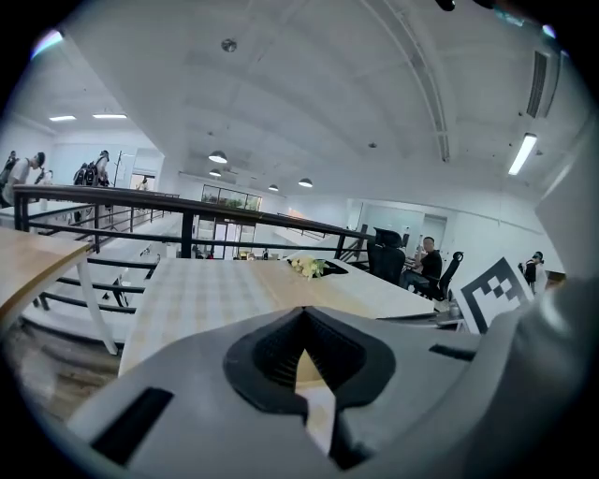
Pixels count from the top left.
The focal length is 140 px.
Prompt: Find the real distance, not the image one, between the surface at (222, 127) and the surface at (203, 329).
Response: About 17.9 ft.

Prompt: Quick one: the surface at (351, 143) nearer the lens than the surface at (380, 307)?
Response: No.

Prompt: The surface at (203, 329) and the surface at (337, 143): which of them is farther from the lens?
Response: The surface at (337, 143).

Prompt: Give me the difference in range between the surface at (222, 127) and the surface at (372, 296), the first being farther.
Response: About 9.4 ft.

